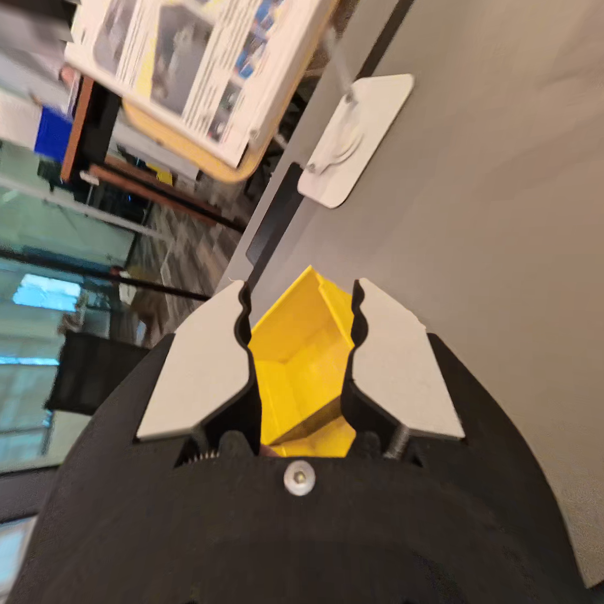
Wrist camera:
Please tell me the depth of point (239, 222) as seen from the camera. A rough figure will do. 94 inches
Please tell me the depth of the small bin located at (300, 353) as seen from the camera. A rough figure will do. 17 inches
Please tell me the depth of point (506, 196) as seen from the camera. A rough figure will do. 11 inches
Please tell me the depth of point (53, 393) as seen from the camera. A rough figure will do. 42 inches
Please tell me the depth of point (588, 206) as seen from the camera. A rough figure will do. 9 inches
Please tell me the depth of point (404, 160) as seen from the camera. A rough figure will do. 15 inches
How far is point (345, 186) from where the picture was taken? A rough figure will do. 18 inches
